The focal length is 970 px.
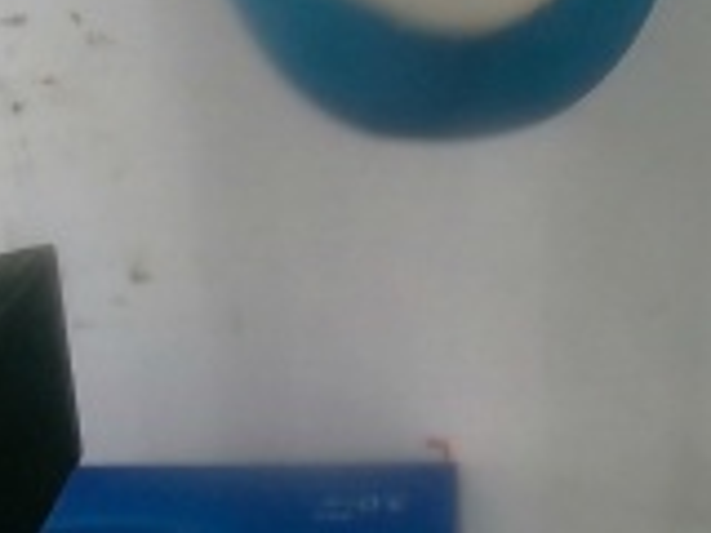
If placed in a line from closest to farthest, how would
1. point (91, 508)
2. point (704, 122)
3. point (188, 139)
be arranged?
point (704, 122), point (188, 139), point (91, 508)

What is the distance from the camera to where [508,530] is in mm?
401

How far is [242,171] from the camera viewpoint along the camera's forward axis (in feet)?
1.173

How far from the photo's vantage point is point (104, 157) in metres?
0.361

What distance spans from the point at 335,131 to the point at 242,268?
0.215 feet

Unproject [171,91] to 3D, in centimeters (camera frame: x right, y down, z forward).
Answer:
(-6.6, -6.3, 34.9)

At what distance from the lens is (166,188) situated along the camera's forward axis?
363mm

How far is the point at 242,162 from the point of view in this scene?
1.168ft

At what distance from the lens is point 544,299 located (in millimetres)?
363

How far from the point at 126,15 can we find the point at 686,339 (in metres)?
0.238

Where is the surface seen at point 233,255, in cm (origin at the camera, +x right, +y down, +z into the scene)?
(-4.6, -0.5, 37.0)

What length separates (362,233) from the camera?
361 millimetres

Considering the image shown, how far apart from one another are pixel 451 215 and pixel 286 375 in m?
0.093

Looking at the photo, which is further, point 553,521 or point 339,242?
point 553,521

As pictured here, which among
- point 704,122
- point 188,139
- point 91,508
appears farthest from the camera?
point 91,508

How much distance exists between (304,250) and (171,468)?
0.364 ft

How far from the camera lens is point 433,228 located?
35.8 cm

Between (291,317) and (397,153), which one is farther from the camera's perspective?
(291,317)

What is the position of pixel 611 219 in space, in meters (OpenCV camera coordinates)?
(0.094, -0.017, 0.349)

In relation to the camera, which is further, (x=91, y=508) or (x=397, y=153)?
(x=91, y=508)

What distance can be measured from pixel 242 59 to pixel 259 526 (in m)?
0.170

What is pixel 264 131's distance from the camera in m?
0.351

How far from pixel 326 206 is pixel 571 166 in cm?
9.0
